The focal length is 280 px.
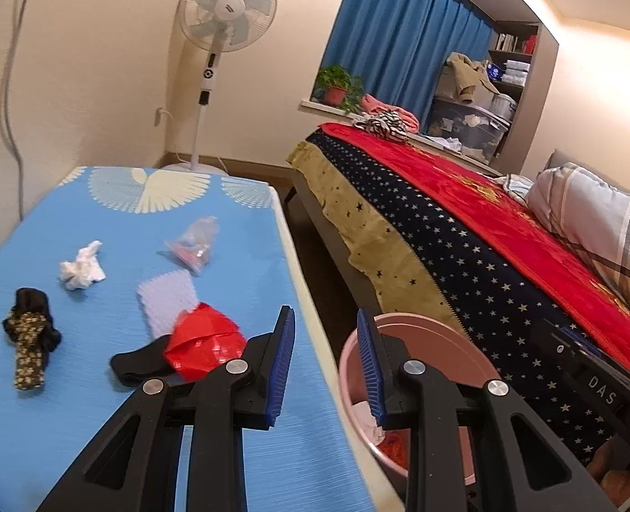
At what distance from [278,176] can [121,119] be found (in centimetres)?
108.3

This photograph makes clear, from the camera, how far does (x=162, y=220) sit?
1.311 ft

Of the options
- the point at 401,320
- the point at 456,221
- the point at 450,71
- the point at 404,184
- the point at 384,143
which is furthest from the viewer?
the point at 450,71

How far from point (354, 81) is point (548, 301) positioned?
77.08 inches

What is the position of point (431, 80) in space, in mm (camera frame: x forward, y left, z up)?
(2077, -1064, 1619)

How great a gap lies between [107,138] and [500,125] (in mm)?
2707

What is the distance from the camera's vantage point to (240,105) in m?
1.361

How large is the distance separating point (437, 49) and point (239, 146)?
2038mm

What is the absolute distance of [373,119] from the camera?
98.4cm

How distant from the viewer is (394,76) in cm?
201.2

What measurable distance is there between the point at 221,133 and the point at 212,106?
170 millimetres

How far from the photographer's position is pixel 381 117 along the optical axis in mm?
974

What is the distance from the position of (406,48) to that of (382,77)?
378mm

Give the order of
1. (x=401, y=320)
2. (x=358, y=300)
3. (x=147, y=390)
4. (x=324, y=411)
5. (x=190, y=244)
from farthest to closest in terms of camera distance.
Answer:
(x=358, y=300) → (x=401, y=320) → (x=190, y=244) → (x=324, y=411) → (x=147, y=390)

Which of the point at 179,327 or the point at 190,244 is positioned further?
the point at 190,244

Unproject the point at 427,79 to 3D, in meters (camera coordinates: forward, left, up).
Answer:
(2.070, -1.024, 1.623)

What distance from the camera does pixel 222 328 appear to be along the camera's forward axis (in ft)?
0.772

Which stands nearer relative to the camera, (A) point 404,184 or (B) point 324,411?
(B) point 324,411

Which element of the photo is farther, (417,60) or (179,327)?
(417,60)

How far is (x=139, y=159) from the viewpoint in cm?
96.7

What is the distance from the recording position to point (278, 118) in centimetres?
148.0

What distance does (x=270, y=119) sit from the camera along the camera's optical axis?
1471mm

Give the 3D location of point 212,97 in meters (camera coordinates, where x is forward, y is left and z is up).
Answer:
(1.276, 0.568, 0.846)
